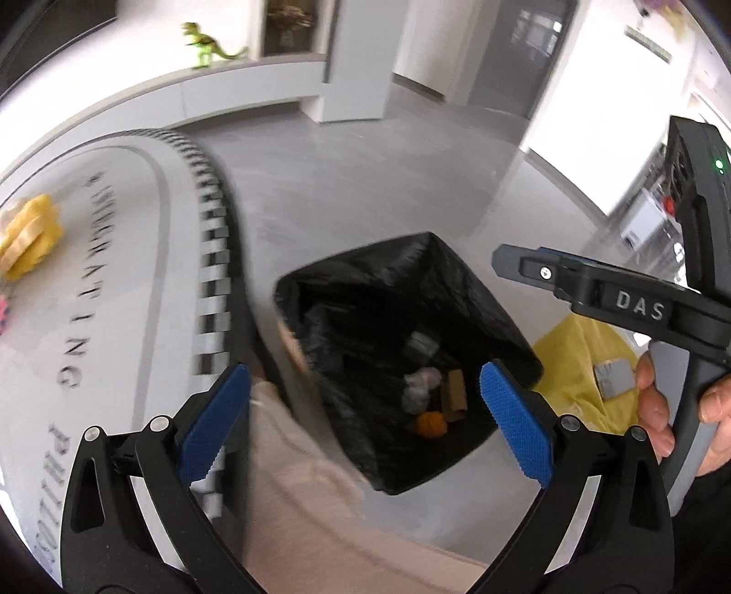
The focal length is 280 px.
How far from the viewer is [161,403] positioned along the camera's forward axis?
0.353ft

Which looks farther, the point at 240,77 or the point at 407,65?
the point at 407,65

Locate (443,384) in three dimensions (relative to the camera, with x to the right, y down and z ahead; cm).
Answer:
(15.5, 18.9, 52.5)

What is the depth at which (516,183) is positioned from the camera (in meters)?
1.23

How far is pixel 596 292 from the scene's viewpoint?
0.08 metres

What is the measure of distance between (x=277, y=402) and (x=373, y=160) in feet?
3.35

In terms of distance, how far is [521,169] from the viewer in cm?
137.6

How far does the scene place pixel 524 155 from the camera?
1559 mm

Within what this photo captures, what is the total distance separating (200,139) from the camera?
1.04m

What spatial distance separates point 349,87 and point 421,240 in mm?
1101

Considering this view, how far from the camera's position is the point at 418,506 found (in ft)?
1.37

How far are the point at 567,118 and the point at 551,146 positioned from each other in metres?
0.25

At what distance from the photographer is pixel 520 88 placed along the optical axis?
2053mm

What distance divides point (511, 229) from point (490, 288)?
1.210ft

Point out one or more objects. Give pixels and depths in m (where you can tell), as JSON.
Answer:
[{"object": "black-lined bin", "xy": [402, 293], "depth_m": 0.509}, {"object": "desk", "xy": [119, 256]}]

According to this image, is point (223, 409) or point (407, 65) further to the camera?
point (407, 65)

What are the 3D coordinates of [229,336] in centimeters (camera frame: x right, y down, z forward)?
(-7.4, 2.5, 13.8)

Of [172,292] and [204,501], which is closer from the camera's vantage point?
[204,501]
